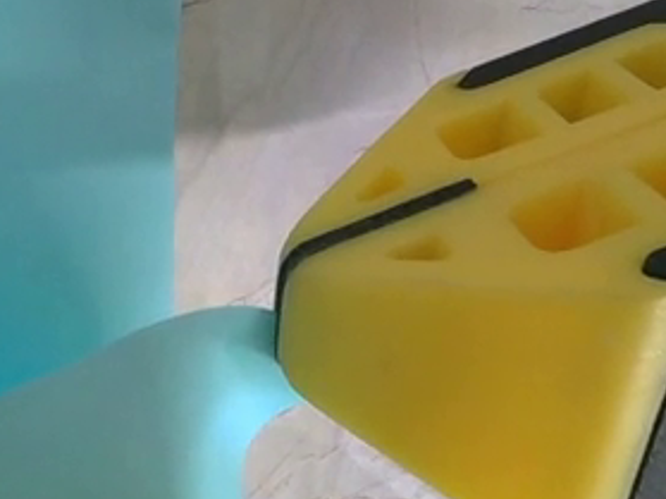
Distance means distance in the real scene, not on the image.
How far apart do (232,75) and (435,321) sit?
61mm

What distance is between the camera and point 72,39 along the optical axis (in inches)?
4.15

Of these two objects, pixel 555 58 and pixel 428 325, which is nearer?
pixel 428 325

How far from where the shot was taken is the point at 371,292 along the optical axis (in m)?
0.09

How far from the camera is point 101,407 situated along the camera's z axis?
0.11 metres

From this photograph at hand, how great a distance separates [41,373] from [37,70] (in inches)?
1.49

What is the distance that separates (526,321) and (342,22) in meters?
0.09

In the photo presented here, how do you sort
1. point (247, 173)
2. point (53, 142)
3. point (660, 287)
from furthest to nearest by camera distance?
1. point (247, 173)
2. point (53, 142)
3. point (660, 287)

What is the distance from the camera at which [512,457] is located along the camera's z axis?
90 mm

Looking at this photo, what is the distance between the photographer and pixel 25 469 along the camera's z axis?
0.11 meters

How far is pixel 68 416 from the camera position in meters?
0.11

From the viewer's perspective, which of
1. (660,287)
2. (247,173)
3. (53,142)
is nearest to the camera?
(660,287)

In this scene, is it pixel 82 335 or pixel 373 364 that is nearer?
pixel 373 364

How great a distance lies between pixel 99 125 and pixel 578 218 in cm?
5.7

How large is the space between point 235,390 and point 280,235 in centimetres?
3.8

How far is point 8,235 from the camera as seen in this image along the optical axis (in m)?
0.10

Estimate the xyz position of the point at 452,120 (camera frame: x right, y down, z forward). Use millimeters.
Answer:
(14, -15, 110)

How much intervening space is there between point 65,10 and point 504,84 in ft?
0.17

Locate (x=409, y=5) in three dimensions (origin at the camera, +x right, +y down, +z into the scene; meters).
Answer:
(0.014, -0.046, 0.177)

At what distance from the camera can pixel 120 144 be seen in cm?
11.7

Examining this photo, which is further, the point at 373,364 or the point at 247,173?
the point at 247,173

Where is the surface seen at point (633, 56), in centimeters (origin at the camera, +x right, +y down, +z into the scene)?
(3.6, -2.3, 11.2)

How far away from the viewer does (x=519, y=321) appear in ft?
0.28
